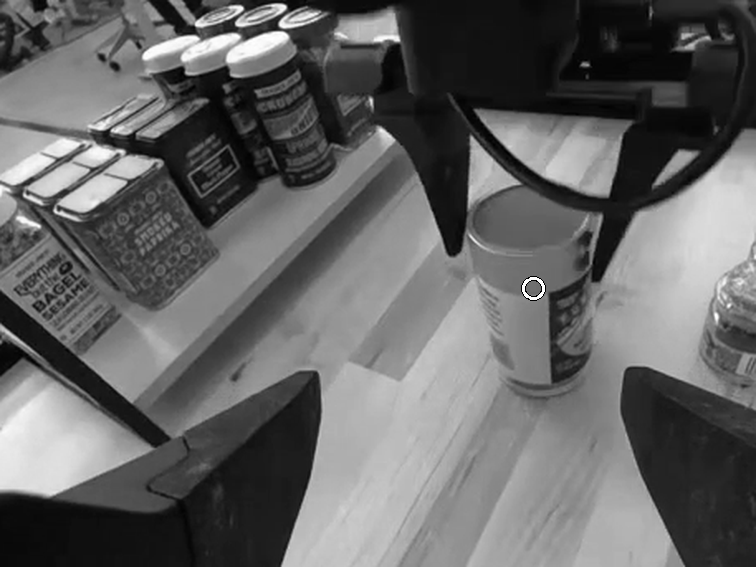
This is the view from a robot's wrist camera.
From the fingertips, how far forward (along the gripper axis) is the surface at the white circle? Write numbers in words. five inches
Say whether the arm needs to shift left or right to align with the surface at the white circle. right
